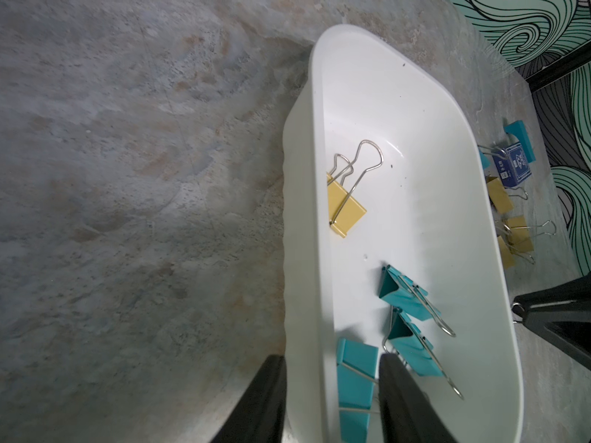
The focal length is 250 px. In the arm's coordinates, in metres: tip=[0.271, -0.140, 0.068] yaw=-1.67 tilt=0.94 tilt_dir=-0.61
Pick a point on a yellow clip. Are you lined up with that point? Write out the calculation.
Yellow clip: at (352, 213)
Going straight down, the gripper lands at: (332, 366)
Gap right in the picture ≈ 0.050 m
Gap up in the picture ≈ 0.083 m
Picture right, in the arm's axes = (cos(yaw), sin(yaw)) = (cos(-1.67), sin(-1.67)) = (-0.099, -0.995)
Picture up, in the arm's axes = (-sin(yaw), cos(yaw)) = (0.995, -0.099)
Move = gap right × picture right + gap up × picture up = 0.050 × (-0.099, -0.995) + 0.083 × (0.995, -0.099) = (0.078, -0.058) m
New position = tip + move = (0.271, -0.140) + (0.078, -0.058) = (0.349, -0.198) m
Distance to move = √(0.078² + (-0.058)²) = 0.097 m
Lined up (within 0.02 m)? 0.097 ≥ 0.02, so no
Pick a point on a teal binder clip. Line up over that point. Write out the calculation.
Teal binder clip: at (399, 291)
Going straight down, the gripper lands at: (332, 366)
Gap right in the picture ≈ 0.089 m
Gap up in the picture ≈ 0.032 m
Picture right, in the arm's axes = (cos(yaw), sin(yaw)) = (cos(-1.67), sin(-1.67)) = (-0.099, -0.995)
Picture up, in the arm's axes = (-sin(yaw), cos(yaw)) = (0.995, -0.099)
Move = gap right × picture right + gap up × picture up = 0.089 × (-0.099, -0.995) + 0.032 × (0.995, -0.099) = (0.023, -0.092) m
New position = tip + move = (0.271, -0.140) + (0.023, -0.092) = (0.294, -0.232) m
Distance to move = √(0.023² + (-0.092)²) = 0.095 m
Lined up before the move (within 0.02 m)? 0.095 ≥ 0.02, so no
